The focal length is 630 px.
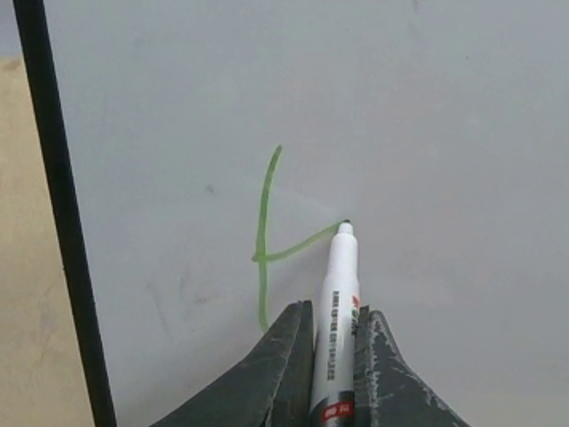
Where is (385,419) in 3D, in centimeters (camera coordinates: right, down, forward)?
(1.3, 2.7, 8.0)

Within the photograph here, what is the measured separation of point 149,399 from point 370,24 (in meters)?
0.120

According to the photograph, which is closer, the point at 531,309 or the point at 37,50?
the point at 37,50

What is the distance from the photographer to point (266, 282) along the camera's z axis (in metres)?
0.177

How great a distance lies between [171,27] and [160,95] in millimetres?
15

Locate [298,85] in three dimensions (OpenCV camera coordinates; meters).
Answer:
(0.004, -0.031, 0.152)

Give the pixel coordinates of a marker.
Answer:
(338,275)

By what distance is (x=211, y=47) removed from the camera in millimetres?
141

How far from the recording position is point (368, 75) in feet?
0.513

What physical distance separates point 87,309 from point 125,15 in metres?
0.074

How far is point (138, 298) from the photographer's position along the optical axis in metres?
0.167

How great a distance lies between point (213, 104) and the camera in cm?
14.7

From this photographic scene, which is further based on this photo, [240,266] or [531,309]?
[531,309]

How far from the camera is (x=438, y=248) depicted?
194mm

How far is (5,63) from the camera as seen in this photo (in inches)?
19.32

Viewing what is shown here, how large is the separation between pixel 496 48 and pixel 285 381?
115 mm

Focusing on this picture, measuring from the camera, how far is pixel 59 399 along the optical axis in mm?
313

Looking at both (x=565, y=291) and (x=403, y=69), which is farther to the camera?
(x=565, y=291)
